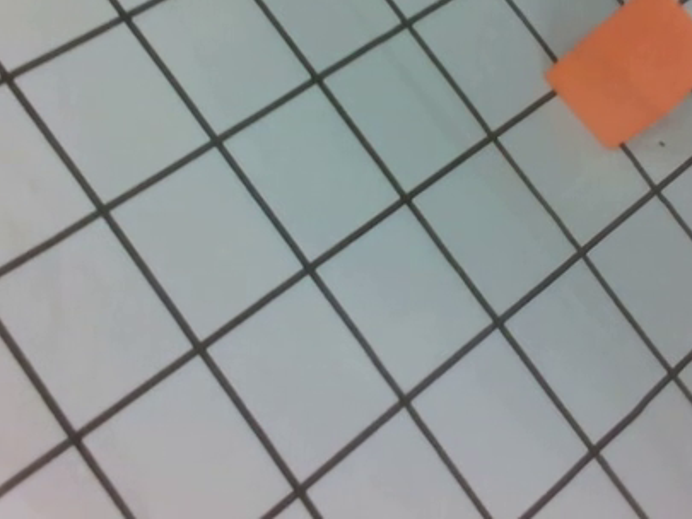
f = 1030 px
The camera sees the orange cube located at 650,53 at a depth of 0.333 m.
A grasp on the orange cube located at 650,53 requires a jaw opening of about 0.049 m.
